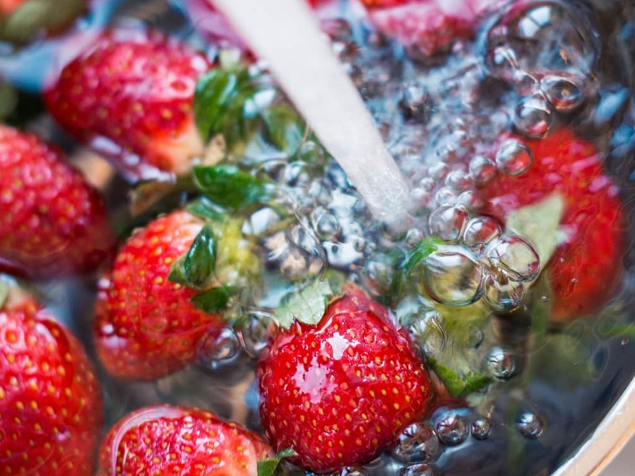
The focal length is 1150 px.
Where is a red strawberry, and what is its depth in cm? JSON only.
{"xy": [576, 220], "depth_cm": 20.1}
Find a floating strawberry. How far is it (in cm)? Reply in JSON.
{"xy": [11, 196], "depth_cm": 21.3}
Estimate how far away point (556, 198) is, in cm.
20.3
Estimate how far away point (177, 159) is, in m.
0.219
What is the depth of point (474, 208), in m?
0.208
